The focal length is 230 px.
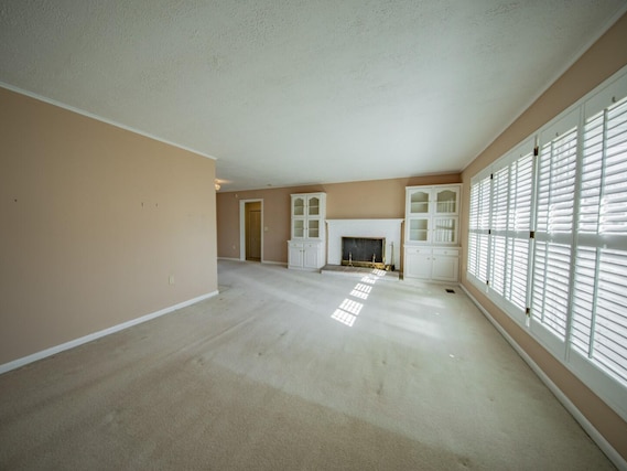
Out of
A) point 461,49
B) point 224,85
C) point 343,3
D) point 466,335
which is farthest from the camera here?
point 466,335

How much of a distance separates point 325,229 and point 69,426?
5506 millimetres

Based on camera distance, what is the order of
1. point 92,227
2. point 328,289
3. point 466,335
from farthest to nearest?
1. point 328,289
2. point 466,335
3. point 92,227

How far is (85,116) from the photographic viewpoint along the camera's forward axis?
2255 millimetres

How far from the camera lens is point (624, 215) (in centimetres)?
127

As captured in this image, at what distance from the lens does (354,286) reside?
481 cm

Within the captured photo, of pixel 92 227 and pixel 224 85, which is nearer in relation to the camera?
pixel 224 85

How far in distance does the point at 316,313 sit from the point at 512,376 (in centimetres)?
205

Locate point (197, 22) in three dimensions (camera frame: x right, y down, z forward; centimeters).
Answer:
(-68, -124, 128)

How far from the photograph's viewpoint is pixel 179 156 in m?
3.25

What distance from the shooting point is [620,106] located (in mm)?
1321

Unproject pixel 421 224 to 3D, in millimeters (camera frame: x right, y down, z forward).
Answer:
(2461, -254, 5484)

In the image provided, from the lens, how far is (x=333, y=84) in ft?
6.25

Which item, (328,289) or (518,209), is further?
(328,289)

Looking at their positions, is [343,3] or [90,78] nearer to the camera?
[343,3]

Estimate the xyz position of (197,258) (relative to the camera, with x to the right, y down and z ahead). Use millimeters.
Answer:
(-1913, 379, 3607)

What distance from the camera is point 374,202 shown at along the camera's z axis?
5.94 metres

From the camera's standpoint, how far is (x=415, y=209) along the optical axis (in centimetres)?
550

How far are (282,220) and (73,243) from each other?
4.94 m

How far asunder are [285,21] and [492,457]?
269 cm

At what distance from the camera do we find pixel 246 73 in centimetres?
173

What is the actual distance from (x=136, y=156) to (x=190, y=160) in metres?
0.78

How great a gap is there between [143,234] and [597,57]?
14.2 feet
